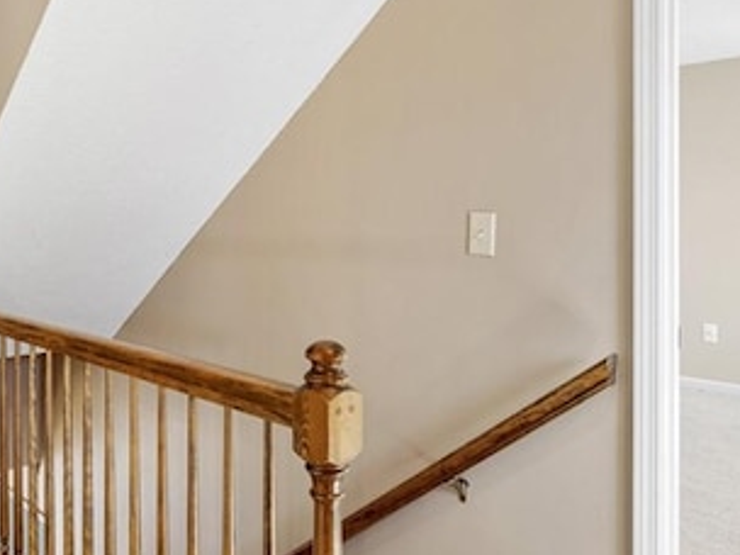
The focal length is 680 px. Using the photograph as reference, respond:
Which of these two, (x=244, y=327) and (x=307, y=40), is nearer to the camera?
(x=307, y=40)

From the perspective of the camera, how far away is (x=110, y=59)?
1.69 meters

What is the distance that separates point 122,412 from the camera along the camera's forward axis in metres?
3.08

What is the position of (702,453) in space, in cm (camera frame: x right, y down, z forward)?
(163, 88, 391)

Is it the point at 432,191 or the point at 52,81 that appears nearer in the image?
the point at 52,81

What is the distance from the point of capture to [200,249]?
2.59 metres

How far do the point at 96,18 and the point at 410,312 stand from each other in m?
1.18

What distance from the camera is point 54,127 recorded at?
1.80 meters

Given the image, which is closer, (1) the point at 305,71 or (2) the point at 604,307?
(2) the point at 604,307

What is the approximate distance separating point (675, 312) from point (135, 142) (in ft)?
4.93

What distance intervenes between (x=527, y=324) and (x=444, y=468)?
437mm

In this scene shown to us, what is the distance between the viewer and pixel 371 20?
6.68 feet

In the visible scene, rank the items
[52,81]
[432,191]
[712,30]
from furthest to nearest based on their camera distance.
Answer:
1. [712,30]
2. [432,191]
3. [52,81]

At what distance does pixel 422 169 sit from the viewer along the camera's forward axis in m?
1.97

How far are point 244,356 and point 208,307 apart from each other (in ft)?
0.85

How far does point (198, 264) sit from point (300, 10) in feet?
3.65

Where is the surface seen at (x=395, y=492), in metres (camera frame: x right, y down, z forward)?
(0.05, 0.60, 2.01)

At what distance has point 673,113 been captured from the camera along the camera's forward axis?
1610 millimetres

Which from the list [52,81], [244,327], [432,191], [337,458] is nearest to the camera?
[337,458]

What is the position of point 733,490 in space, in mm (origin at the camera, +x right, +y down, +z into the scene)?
(1521, 904, 3366)

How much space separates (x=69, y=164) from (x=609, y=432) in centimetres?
163

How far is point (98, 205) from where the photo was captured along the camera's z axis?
218cm

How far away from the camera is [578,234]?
1717 millimetres
